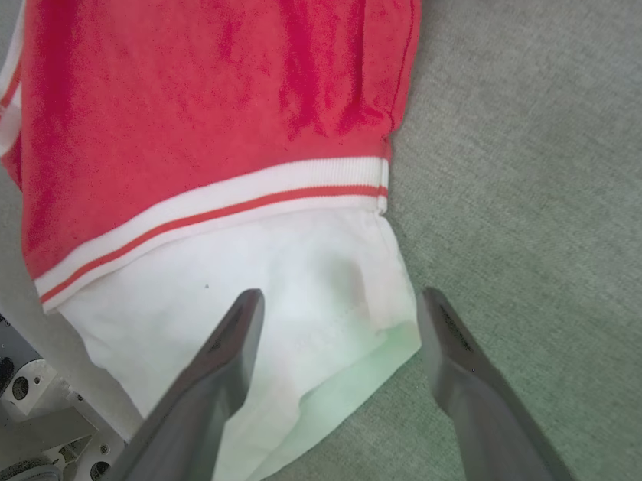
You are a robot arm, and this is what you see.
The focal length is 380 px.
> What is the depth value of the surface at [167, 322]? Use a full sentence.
Seen from the camera, the surface at [167, 322] lies at a depth of 17.6cm.
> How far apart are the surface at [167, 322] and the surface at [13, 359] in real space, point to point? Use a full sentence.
As the crow flies, the surface at [167, 322] to the surface at [13, 359] is 35.4cm.
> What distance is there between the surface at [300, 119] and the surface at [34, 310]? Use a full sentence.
The Euclidean distance from the surface at [300, 119] to the surface at [34, 310] measures 18.4cm.
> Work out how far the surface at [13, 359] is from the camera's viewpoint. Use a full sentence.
In camera coordinates, the surface at [13, 359] has a depth of 40.1cm.
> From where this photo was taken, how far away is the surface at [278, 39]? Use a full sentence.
As far as I can tell, the surface at [278, 39] is 15.2cm from the camera.
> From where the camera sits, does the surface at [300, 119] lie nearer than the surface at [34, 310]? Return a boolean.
true
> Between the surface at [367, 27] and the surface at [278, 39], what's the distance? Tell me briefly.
Straight-line distance, the surface at [367, 27] to the surface at [278, 39]: 3.7cm.
